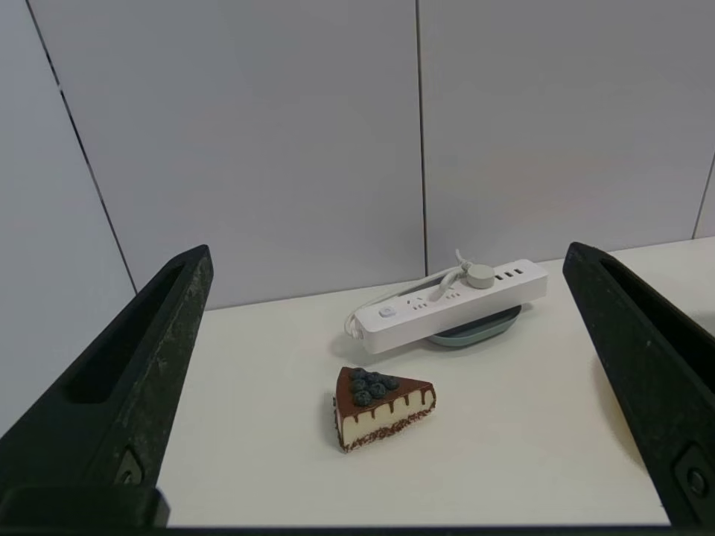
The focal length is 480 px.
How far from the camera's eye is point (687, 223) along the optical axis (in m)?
0.705

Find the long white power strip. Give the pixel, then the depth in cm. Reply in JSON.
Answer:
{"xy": [451, 303], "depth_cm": 53.5}

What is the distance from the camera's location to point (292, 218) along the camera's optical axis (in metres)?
0.633

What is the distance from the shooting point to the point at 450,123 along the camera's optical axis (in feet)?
1.962

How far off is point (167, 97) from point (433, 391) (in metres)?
0.434

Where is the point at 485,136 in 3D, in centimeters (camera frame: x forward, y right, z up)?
(61.0, 16.1, 16.6)

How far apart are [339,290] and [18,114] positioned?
42.5cm

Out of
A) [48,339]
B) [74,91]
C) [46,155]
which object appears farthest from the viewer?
[74,91]

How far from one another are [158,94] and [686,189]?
707 millimetres

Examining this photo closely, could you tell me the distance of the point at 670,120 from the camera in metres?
0.628

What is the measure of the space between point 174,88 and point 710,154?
0.699m

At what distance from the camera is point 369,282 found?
2.275 feet

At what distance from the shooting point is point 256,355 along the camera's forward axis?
0.583 m

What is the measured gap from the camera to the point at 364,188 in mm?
626

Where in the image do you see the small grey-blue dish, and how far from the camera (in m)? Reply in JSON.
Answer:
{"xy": [477, 330], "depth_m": 0.546}

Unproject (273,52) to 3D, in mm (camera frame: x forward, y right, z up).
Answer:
(536, -94, 242)

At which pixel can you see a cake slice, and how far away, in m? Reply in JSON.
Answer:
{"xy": [383, 405], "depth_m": 0.429}

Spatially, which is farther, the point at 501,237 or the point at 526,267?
the point at 501,237

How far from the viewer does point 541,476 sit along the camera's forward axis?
15.63 inches

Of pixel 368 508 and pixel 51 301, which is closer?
pixel 368 508
